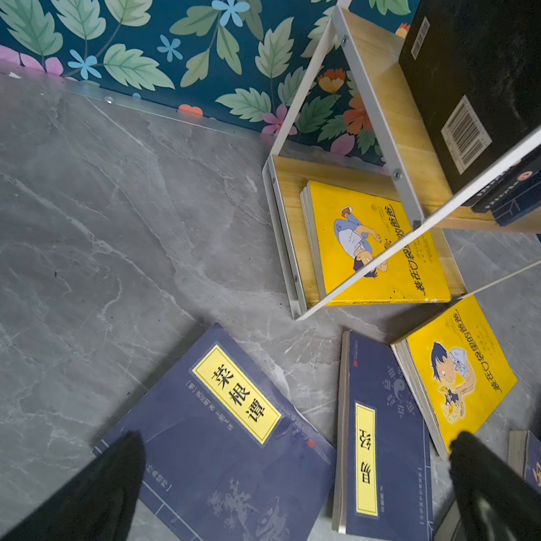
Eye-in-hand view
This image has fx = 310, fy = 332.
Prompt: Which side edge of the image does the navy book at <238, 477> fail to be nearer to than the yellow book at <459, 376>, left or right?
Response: Right.

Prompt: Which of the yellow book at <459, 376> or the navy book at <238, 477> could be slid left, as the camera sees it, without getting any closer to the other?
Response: The navy book.

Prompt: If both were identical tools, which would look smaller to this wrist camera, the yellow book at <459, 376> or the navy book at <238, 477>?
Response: The yellow book.

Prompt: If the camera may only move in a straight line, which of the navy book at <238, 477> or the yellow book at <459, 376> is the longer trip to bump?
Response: The yellow book.

